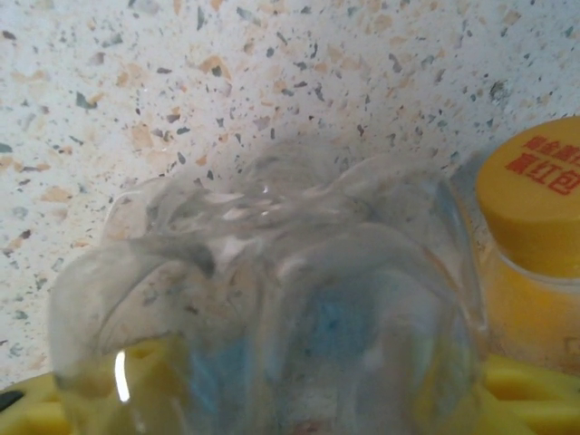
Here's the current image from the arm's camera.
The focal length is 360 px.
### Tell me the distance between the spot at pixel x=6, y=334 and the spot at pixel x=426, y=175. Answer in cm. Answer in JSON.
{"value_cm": 10.8}

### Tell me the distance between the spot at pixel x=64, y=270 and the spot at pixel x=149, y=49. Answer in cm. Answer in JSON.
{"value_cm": 4.9}

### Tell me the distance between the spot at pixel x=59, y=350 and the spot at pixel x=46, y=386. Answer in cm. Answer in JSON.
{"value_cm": 1.6}

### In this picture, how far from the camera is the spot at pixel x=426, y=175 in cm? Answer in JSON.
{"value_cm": 9.8}

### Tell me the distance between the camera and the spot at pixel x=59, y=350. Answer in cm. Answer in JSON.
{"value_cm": 7.8}

